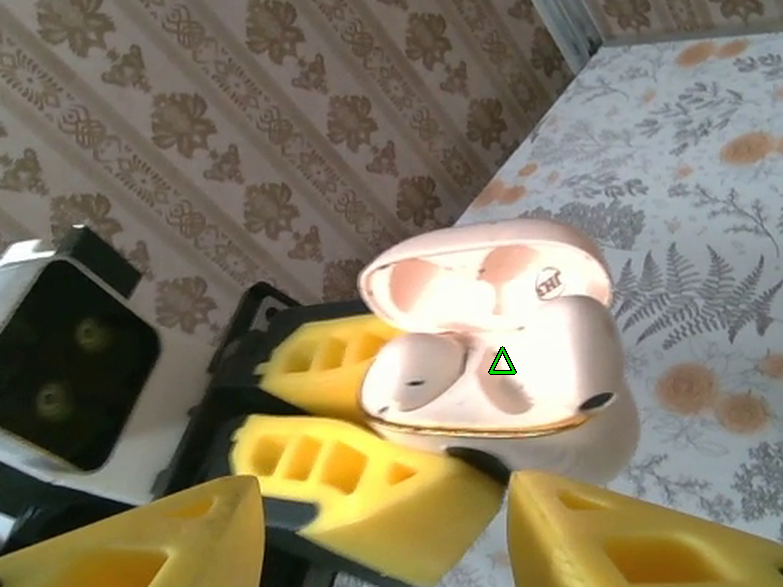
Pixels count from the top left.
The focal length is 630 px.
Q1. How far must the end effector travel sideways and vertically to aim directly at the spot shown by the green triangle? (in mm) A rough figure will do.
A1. 23 mm right, 4 mm up

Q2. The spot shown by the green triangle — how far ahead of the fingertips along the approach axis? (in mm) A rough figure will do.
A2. around 32 mm

